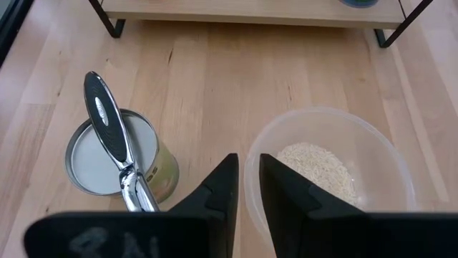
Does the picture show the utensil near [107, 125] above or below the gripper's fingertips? The utensil near [107, 125] appears above the gripper's fingertips in the picture.
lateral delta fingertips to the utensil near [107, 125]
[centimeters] Laterally, the utensil near [107, 125] lies away from the gripper tips by 9.8 cm left.
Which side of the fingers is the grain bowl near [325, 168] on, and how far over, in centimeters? In the left-right direction, the grain bowl near [325, 168] is displaced from the claw by 9.5 cm right.
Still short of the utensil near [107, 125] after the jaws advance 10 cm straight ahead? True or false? False.
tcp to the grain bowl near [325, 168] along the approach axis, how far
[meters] Looking down the gripper's axis, the fingertips are behind the grain bowl near [325, 168] by 0.127 m.
